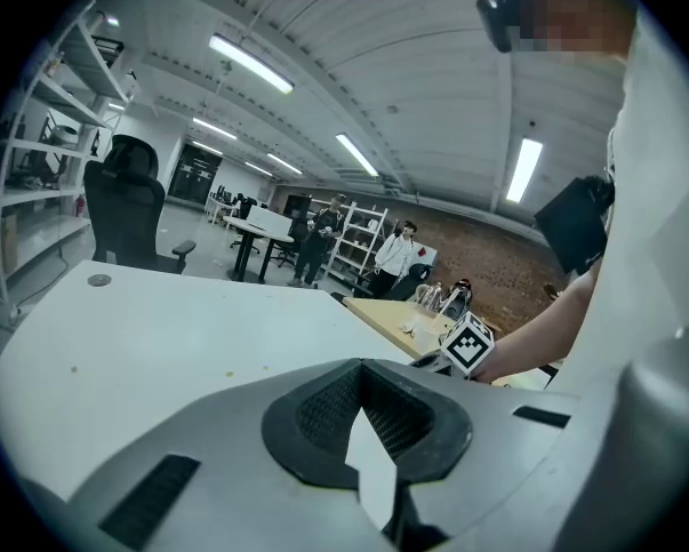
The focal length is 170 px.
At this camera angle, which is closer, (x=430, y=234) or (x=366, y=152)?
(x=366, y=152)

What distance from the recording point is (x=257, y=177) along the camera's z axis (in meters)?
4.822

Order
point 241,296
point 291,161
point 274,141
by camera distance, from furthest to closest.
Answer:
point 291,161, point 274,141, point 241,296

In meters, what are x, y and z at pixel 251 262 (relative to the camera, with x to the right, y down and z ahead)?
(-1.709, -0.251, 3.004)

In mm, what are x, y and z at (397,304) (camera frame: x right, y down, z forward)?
(330, 181, 1046)

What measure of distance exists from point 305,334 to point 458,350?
0.320 metres

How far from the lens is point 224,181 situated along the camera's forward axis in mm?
4476

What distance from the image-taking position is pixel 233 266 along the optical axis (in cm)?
246.5

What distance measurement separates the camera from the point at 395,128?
2041mm

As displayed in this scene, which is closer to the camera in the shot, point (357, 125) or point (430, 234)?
point (357, 125)

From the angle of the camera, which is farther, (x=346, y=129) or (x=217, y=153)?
(x=217, y=153)

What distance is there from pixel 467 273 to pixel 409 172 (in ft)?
7.614

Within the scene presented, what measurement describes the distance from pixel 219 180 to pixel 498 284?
7.730 metres

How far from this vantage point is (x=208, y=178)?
14.597ft

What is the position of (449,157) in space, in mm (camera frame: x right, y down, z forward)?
(1607, -1867, 2092)

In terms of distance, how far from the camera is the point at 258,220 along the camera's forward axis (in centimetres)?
201.7

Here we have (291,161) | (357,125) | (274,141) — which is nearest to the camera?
(357,125)

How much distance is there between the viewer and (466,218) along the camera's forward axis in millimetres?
3015

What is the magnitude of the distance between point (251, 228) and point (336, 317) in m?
1.849

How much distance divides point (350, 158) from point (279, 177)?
271.4cm

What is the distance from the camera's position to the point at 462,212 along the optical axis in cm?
287.1

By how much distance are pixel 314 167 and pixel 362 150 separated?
224.4 centimetres

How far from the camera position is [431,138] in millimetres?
1922
